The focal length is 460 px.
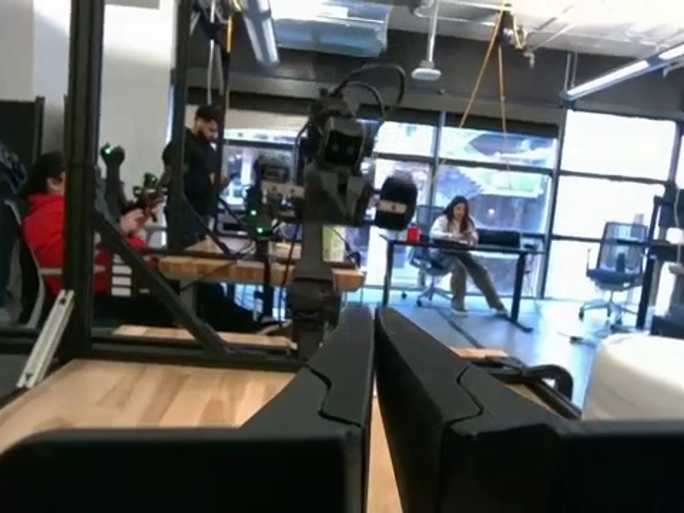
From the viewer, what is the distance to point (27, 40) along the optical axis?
336.3cm

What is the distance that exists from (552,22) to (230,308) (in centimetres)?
402.2

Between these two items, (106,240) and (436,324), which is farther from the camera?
(436,324)

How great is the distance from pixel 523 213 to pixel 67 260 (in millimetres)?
4883

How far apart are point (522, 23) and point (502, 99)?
718mm

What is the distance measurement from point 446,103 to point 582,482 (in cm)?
506.6

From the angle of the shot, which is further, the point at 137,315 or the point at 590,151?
the point at 590,151

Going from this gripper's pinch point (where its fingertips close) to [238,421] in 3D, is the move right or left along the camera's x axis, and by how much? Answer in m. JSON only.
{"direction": "left", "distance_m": 0.136}

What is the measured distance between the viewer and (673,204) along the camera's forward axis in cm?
375.4

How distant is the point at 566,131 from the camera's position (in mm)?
4838

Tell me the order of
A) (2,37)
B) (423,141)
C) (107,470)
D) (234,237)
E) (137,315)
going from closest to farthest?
(107,470) → (137,315) → (234,237) → (2,37) → (423,141)

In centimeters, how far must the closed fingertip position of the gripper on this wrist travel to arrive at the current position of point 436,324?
415.4

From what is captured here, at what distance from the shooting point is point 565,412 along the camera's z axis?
653 millimetres

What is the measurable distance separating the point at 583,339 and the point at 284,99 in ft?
11.579

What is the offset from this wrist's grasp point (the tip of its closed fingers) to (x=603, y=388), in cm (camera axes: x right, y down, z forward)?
(12.4, 4.9, 12.7)

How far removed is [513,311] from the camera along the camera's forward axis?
4638 millimetres

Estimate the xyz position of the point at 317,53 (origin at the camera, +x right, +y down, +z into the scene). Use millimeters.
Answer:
(-244, -1988, 4511)

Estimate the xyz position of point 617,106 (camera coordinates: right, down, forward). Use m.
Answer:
(2.878, -1.570, 4.826)

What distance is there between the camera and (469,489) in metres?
0.055

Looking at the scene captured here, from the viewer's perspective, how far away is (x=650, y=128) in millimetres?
4875

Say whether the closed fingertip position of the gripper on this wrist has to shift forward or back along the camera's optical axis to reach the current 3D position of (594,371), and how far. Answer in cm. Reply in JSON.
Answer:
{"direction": "forward", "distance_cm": 13.7}

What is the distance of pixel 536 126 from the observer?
190.16 inches

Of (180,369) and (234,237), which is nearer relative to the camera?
(180,369)

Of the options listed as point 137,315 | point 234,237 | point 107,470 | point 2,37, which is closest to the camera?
point 107,470

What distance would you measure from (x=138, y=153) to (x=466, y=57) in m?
3.275

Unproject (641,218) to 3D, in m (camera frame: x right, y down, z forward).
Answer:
(3.224, -0.407, 4.986)

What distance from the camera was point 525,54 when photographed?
185.16 inches
